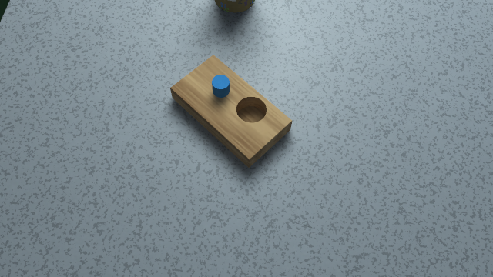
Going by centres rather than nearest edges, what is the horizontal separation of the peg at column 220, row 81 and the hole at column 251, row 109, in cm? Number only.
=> 5.1
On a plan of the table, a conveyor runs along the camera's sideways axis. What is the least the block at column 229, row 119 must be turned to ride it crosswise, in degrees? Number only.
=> 48
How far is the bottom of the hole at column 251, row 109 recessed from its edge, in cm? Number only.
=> 2.5
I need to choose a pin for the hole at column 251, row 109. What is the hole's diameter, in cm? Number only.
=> 4.1
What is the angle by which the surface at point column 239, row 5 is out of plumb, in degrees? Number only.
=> 0
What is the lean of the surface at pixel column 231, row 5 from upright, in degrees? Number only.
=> 0
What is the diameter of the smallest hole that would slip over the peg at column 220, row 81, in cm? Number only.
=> 2.4
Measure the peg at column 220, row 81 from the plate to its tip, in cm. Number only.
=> 2.1
